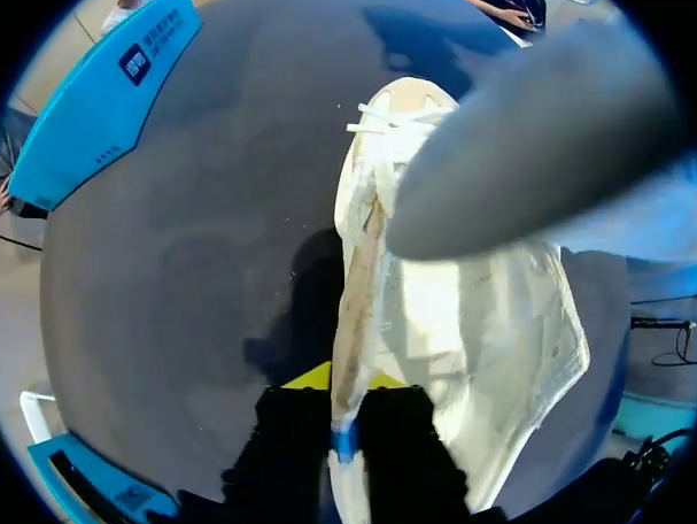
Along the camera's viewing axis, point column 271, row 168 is 17.4 cm out.
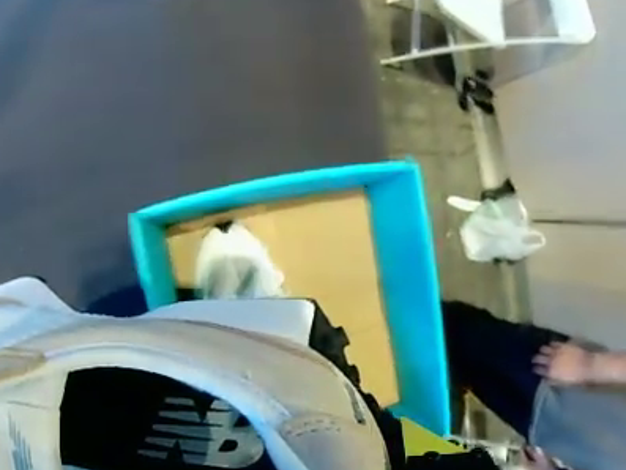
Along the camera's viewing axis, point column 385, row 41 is 134.8 cm out.
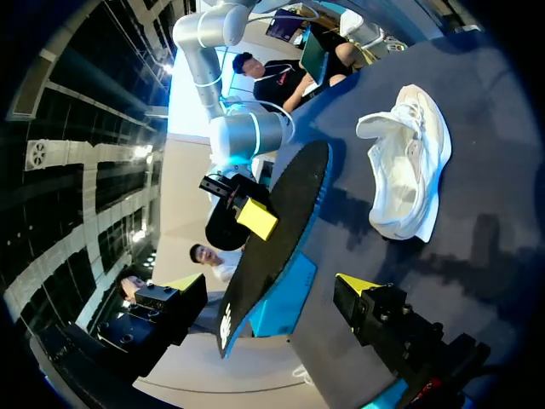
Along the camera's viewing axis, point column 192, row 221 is 250.4 cm out.
